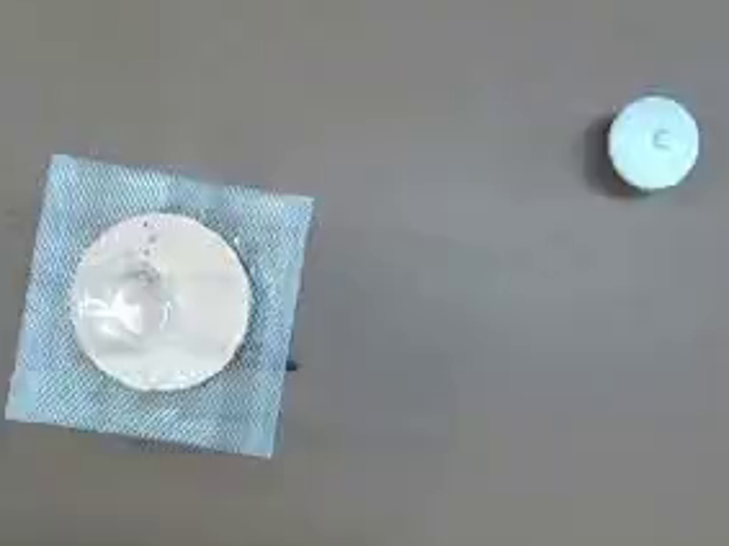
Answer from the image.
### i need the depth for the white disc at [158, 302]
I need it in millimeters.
Around 464 mm.

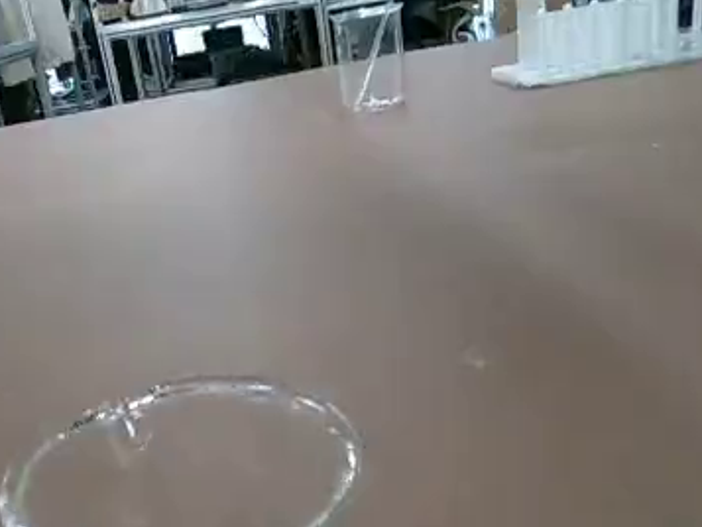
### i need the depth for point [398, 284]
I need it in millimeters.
Around 372 mm.

